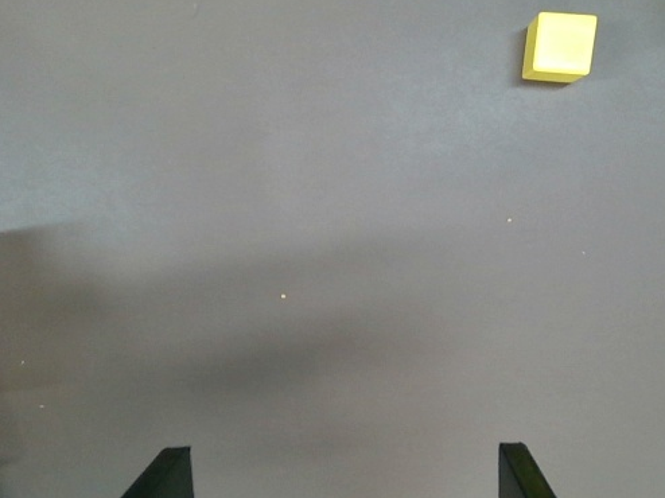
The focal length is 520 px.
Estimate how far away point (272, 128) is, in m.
0.515
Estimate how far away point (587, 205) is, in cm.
51.0
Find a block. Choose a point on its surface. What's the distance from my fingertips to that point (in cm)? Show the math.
Where the fingertips would meet: at (345, 454), depth ≈ 16.4 cm
Block: at (560, 46), depth ≈ 43.9 cm
Forward = object depth − fingertip depth = 43.9 − 16.4 = 27.5 cm
Right of the fingertips ≈ 16.4 cm
Down from the fingertips ≈ -24.5 cm
Total distance = √(forward² + right² + down²) = √(27.5² + 16.4² + (-24.5)²) = 40.3 cm
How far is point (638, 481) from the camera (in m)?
0.564
